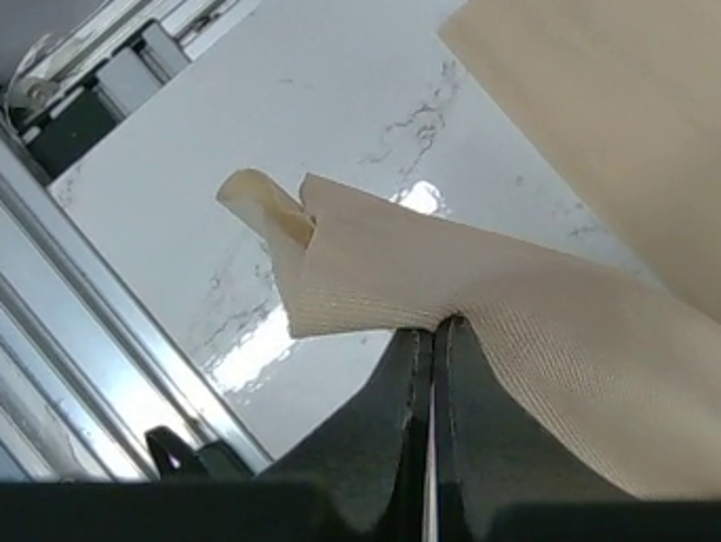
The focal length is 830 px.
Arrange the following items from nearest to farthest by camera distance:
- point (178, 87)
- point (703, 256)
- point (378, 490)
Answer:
1. point (378, 490)
2. point (703, 256)
3. point (178, 87)

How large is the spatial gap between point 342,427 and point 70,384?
0.329 meters

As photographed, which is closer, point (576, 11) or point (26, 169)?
point (576, 11)

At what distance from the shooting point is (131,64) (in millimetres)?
415

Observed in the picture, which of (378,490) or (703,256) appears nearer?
(378,490)

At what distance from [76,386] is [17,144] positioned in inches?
4.76

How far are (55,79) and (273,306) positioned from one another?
0.162 metres

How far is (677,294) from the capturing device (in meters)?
0.364

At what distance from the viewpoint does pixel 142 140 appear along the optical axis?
1.294 feet

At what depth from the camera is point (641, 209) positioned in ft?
1.204

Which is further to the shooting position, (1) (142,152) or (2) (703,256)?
(1) (142,152)

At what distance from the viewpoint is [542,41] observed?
1.222 feet

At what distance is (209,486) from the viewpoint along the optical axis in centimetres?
3.6

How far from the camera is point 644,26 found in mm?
367

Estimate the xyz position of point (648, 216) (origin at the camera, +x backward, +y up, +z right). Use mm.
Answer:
(-367, 25, 131)

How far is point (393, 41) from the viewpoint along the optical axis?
15.00 inches

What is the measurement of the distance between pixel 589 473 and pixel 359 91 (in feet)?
1.049

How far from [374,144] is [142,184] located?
0.110 m

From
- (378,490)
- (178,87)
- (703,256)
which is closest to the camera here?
(378,490)

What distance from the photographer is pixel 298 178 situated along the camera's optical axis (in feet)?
1.260

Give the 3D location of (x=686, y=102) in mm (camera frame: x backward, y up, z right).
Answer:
(-364, 77, 150)

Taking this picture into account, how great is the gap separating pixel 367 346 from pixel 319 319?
235mm

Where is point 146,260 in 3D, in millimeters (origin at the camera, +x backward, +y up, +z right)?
(-394, 5, -98)
